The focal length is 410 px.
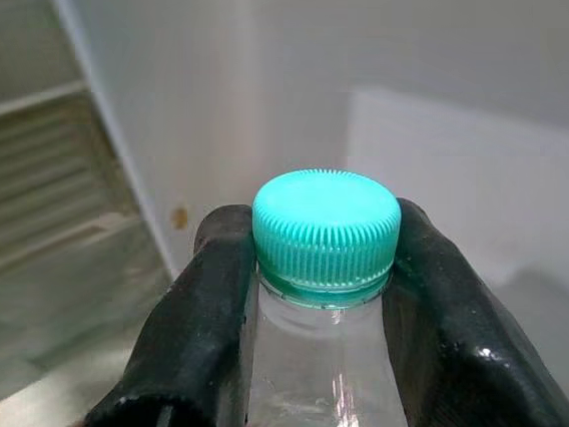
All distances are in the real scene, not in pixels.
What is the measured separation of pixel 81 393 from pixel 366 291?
65.6 centimetres

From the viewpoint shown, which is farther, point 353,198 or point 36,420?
point 36,420

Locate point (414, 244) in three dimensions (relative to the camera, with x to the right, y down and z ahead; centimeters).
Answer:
(2.4, 0.6, 7.3)

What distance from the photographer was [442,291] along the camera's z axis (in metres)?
0.064

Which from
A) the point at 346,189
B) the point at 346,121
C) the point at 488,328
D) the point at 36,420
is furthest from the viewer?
the point at 36,420

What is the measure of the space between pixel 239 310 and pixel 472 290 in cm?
3.7

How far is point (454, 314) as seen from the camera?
2.40 inches

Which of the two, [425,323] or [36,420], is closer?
[425,323]

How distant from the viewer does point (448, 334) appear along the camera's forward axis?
0.060 meters

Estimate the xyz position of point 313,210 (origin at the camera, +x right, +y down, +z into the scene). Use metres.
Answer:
(0.005, 0.000, 0.074)

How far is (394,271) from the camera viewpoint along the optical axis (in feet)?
0.250

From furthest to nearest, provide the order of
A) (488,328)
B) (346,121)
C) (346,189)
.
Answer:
(346,121) → (346,189) → (488,328)

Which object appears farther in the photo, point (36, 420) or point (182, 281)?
point (36, 420)

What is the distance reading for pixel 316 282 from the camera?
7.3cm

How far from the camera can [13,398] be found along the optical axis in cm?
58.7

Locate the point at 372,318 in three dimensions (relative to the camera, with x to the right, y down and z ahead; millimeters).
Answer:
(18, 21, 82)

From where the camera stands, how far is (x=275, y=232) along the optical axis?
0.072 metres

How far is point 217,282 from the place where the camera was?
64 millimetres

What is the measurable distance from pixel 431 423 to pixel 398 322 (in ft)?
0.055

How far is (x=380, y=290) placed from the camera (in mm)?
77

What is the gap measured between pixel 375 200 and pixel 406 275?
0.052 feet

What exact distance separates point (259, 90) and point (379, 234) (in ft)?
0.518
